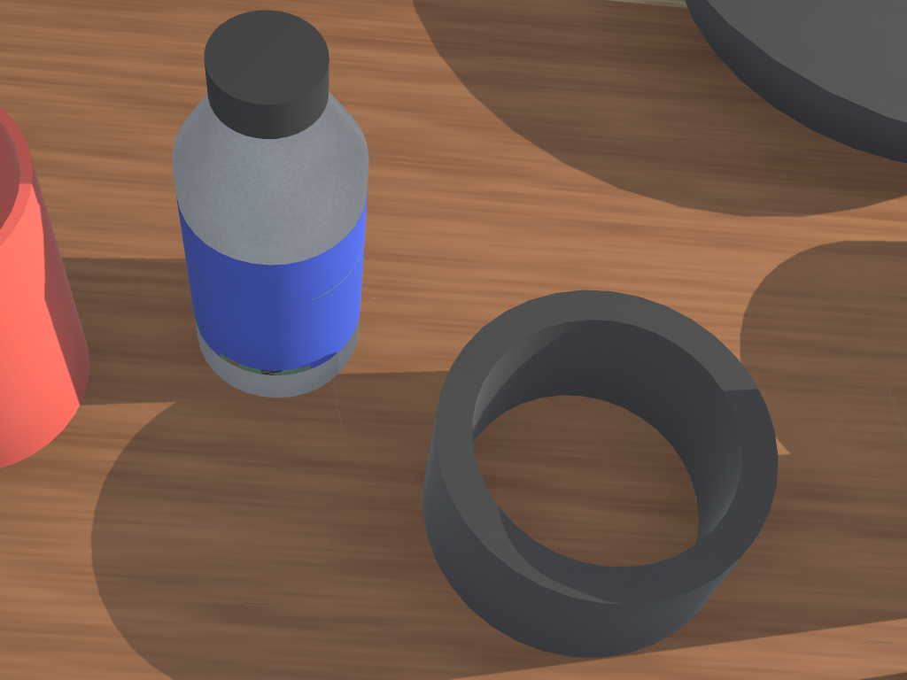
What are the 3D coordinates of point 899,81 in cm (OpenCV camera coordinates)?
(17.0, -9.9, 50.5)

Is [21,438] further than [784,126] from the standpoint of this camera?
No

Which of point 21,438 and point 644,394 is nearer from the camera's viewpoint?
point 21,438

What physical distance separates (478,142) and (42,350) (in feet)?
0.592

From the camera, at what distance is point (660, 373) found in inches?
15.79

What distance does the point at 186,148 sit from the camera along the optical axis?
0.342 meters

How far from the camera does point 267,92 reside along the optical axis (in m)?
0.314

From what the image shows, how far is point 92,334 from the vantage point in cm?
42.3

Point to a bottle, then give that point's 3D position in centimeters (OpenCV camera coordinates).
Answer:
[272, 208], at (-4.6, -3.3, 33.6)

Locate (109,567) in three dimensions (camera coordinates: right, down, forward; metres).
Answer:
(-0.100, 0.066, 0.386)

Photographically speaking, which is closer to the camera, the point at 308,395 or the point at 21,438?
the point at 21,438

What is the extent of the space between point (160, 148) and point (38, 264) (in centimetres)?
12.6

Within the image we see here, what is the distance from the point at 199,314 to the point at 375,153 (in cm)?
10.5

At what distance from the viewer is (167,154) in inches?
18.15

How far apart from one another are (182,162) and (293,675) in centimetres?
14.7

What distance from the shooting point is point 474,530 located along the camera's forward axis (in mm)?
350

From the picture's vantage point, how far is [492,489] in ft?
1.343

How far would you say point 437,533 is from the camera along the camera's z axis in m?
0.384
